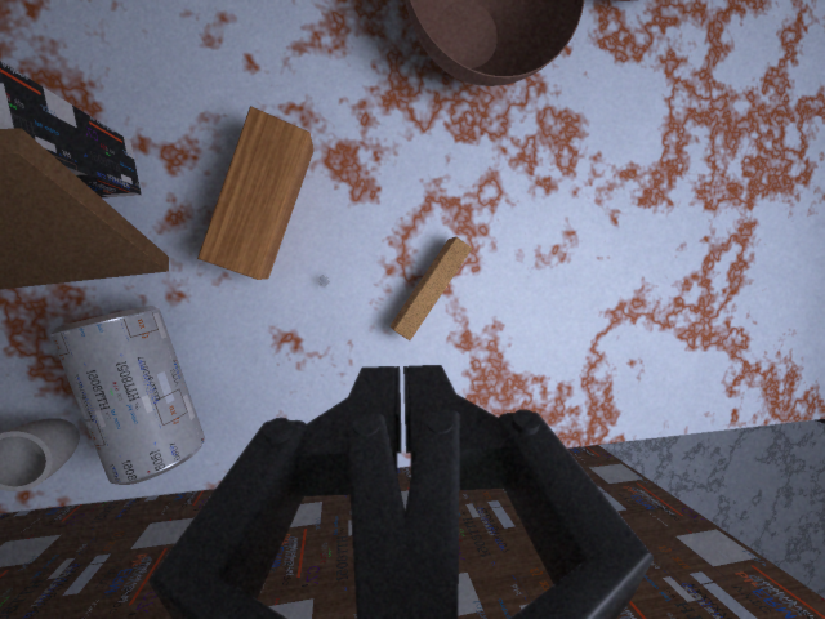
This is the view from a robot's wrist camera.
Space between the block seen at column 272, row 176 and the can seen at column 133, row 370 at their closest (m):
0.053
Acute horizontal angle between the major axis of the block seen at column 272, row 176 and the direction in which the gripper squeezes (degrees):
68
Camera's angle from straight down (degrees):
12
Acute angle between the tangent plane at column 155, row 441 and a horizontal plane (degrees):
31
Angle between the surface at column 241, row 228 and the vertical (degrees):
90
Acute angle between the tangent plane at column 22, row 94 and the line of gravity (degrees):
0
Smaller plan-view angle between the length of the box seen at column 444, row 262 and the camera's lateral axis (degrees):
55
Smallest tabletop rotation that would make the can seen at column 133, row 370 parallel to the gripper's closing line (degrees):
77
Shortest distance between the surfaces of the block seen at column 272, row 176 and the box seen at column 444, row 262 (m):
0.116
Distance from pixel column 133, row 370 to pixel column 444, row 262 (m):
0.250
